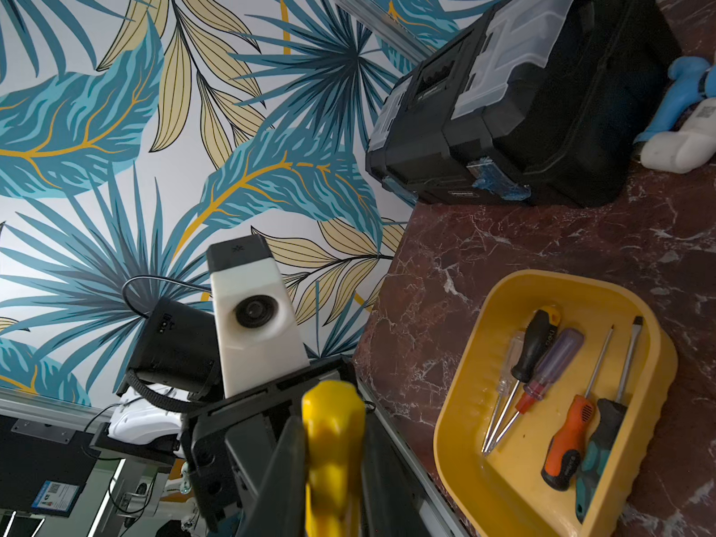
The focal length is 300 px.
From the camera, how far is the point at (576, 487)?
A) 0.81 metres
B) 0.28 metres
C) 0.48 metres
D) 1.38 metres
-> B
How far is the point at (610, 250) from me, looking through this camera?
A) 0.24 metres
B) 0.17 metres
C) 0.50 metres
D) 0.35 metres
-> D
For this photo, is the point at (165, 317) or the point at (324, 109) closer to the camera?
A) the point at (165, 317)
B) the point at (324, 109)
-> A
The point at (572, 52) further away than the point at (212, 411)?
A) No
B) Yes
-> B
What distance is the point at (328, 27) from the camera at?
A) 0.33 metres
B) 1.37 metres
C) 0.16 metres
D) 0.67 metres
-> D
